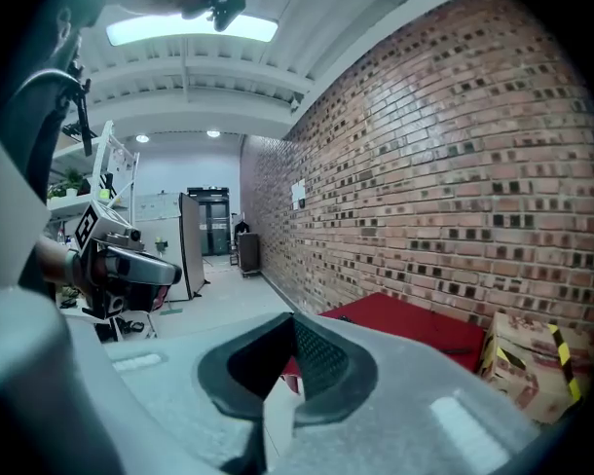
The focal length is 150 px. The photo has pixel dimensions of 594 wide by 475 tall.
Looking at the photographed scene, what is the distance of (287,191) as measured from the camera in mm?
1937

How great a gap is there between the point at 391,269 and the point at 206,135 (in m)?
7.184

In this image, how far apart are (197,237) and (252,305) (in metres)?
1.859

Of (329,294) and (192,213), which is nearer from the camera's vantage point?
(329,294)

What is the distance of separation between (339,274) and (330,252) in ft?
0.651

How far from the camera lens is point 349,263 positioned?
1.061 m

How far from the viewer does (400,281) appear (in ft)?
2.324

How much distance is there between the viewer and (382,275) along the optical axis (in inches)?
32.19

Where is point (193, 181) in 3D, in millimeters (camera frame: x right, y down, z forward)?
(-4052, -2219, 4828)

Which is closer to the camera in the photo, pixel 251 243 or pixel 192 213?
pixel 192 213

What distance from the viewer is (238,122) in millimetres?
1542

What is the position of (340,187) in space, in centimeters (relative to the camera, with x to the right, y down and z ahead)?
(33.9, -39.1, 109.4)

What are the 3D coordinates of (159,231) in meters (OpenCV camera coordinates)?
(-2.192, -0.108, 1.812)

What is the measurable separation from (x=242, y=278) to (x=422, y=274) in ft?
11.245

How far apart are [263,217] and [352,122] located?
8.093 ft

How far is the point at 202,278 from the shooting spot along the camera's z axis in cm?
274.8

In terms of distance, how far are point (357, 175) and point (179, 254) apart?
8.613 feet

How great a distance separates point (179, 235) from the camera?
1968 millimetres

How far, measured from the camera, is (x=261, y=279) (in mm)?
3257

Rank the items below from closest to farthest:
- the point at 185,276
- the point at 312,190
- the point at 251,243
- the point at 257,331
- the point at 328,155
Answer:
the point at 257,331, the point at 328,155, the point at 312,190, the point at 185,276, the point at 251,243

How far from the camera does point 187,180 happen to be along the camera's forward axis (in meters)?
4.712

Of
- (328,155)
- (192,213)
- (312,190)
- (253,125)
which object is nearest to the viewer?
(328,155)

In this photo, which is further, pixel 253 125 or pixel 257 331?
pixel 253 125
